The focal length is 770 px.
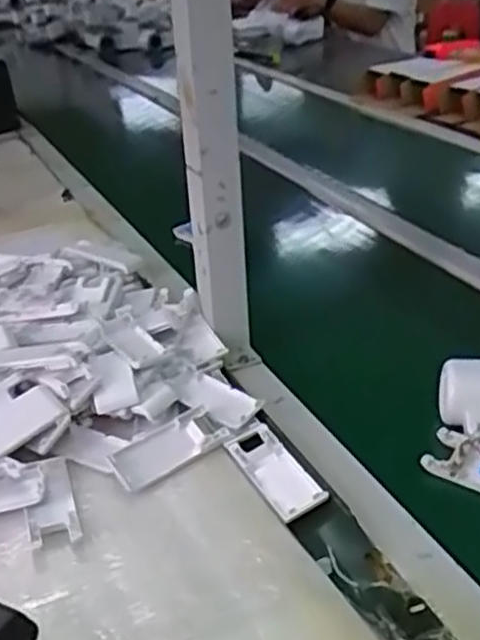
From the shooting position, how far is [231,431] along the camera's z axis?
0.650 meters

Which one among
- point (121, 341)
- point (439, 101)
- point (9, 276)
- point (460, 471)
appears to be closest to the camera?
point (460, 471)

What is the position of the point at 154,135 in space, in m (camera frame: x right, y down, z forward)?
(-0.266, -0.565, 2.463)

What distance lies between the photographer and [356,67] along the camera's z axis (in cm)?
277.9

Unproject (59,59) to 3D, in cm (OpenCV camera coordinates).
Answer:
(-58.7, -83.6, 260.0)

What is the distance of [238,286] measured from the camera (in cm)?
77.9

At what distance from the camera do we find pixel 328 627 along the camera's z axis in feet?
1.540

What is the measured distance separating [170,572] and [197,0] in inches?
17.65

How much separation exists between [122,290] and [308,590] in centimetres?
46.8

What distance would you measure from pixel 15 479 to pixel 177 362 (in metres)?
0.187

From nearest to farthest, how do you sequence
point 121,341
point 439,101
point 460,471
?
1. point 460,471
2. point 121,341
3. point 439,101

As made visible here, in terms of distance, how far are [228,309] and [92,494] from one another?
0.251m

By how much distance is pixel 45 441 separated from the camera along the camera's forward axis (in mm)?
630

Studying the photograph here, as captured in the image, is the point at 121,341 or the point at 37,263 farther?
the point at 37,263

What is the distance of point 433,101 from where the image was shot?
1669mm

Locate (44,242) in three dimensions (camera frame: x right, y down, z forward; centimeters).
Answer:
(-25.9, -10.0, 103.3)

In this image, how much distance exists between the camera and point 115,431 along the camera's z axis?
0.676 m

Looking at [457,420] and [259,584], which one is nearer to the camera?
[259,584]

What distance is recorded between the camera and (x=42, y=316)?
2.659 feet

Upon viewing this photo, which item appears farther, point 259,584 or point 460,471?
point 460,471

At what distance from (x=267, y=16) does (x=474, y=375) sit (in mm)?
2300

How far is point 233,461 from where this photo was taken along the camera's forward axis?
0.626 meters
